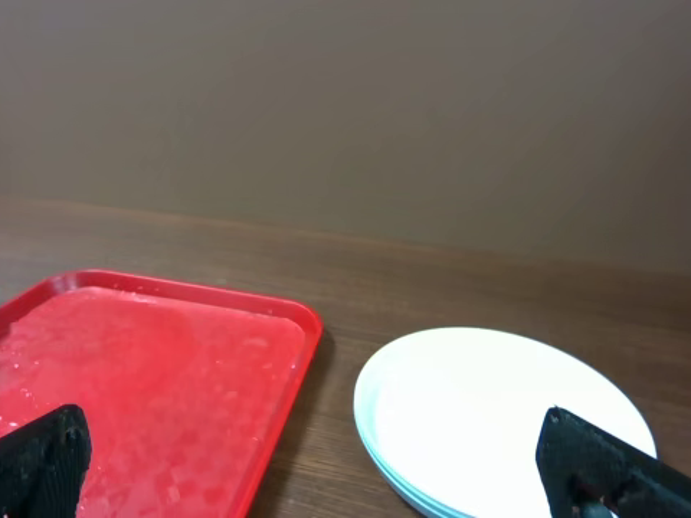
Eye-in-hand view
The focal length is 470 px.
Operator: The spot at pixel column 17, row 177 or the spot at pixel column 179, row 264, farther from camera?
Robot: spot at pixel column 17, row 177
Operator: camera to the spot at pixel column 314, row 108 distance pls
(in cm) Just the number.
Robot: 56.3
Operator: Which one's nearer, the spot at pixel column 294, row 38 or the spot at pixel column 396, row 249?
Robot: spot at pixel column 294, row 38
Operator: Distance of the spot at pixel column 89, row 220 from the lens (cm)? Just the number.
Robot: 63.5
